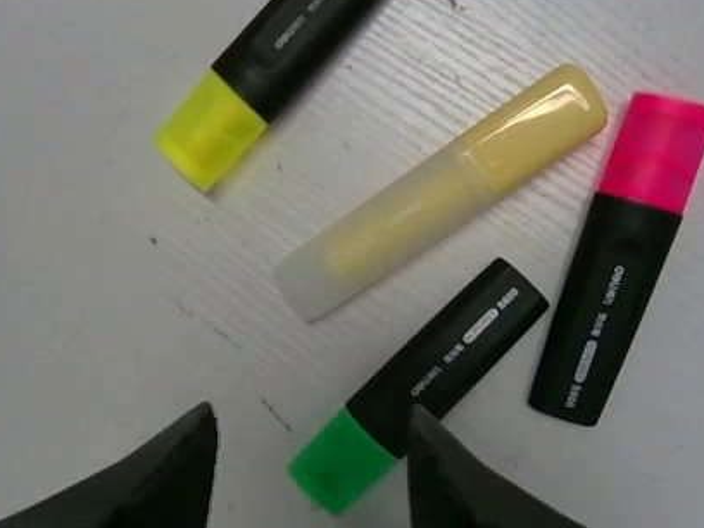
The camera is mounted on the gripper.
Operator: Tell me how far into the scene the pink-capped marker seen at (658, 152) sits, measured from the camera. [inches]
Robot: 7.9 inches.
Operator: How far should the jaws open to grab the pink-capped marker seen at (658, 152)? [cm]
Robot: 2.6 centimeters.
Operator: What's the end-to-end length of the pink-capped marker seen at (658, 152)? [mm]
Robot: 102 millimeters.
